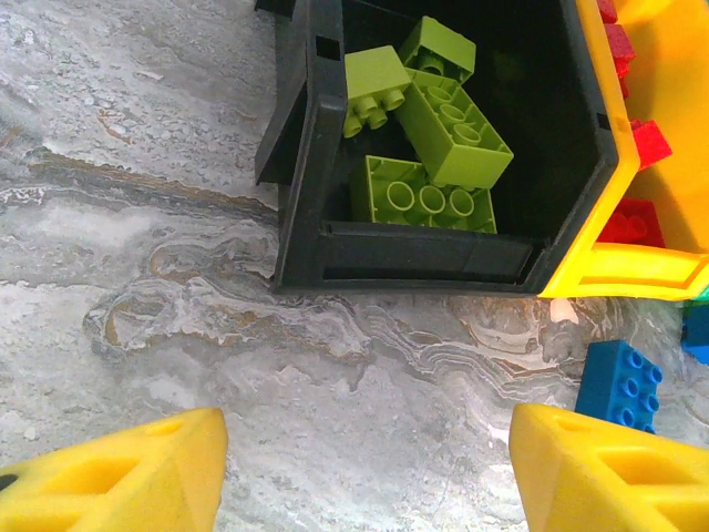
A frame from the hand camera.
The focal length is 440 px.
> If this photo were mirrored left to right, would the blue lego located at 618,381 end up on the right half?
no
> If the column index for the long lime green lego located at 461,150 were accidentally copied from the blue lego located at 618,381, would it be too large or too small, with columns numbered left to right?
too large
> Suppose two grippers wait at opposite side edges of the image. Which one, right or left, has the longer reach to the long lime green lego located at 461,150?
left
